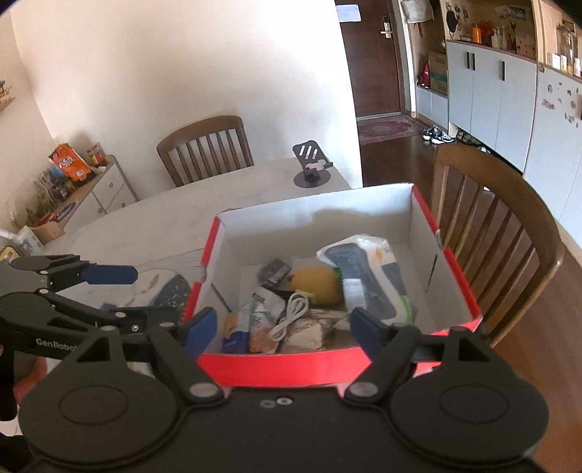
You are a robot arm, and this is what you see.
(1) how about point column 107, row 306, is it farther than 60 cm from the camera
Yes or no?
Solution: no
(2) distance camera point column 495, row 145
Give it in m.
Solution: about 1.485 m
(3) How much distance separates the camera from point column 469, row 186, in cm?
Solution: about 160.7 cm
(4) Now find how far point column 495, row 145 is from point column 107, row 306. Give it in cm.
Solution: about 239.1 cm
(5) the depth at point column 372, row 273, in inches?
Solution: about 10.8 in
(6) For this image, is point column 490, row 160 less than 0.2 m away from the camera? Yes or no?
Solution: no
